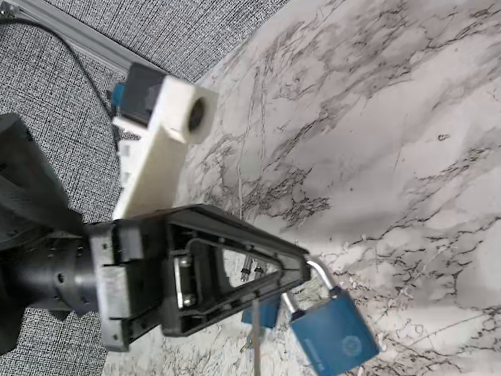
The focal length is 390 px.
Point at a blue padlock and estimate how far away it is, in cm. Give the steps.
Location: (333, 333)
Opposite edges: (295, 335), (353, 301)
Size in the image = sqrt((353 - 295)**2 + (335 - 301)**2) = 67 px
Actual size ~ 3.4 cm
Depth = focal length * actual size / size in the image = 390 * 3.4 / 67 = 19.8 cm
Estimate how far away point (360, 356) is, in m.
0.191
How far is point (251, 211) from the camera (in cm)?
47.5
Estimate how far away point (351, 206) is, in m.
0.336
